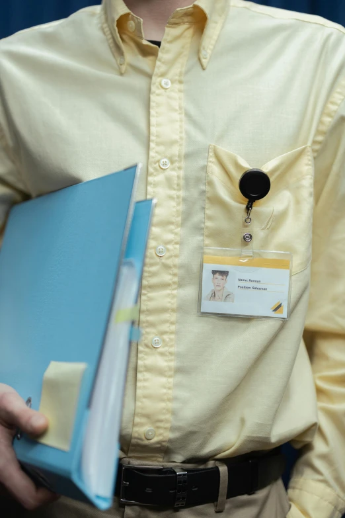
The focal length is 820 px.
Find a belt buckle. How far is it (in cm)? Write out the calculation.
Location: (127, 483)
Edges: (125, 503), (141, 466)
Size in the image = √((141 - 125)² + (503 - 466)²) = 40 px
Actual size ≈ 4.7 cm
Depth = focal length × actual size / size in the image = 820 × 4.7 / 40 = 96.3 cm
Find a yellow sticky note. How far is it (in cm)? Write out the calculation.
Location: (61, 401)
Edges: (55, 447), (65, 362)
Size in the image = √((65 - 55)² + (447 - 362)²) = 86 px
Actual size ≈ 7.7 cm
Depth = focal length × actual size / size in the image = 820 × 7.7 / 86 = 73.4 cm
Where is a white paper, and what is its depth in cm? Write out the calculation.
Location: (109, 394)
Edges: (95, 493), (129, 261)
Size in the image = √((129 - 95)² + (493 - 261)²) = 234 px
Actual size ≈ 20.1 cm
Depth = focal length × actual size / size in the image = 820 × 20.1 / 234 = 70.4 cm
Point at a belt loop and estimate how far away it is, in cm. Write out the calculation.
Location: (222, 487)
Edges: (220, 512), (223, 462)
Size in the image = √((223 - 220)² + (512 - 462)²) = 50 px
Actual size ≈ 5.8 cm
Depth = focal length × actual size / size in the image = 820 × 5.8 / 50 = 95.1 cm
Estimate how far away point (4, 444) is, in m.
0.844
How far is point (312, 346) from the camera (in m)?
1.106
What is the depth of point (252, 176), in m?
0.951
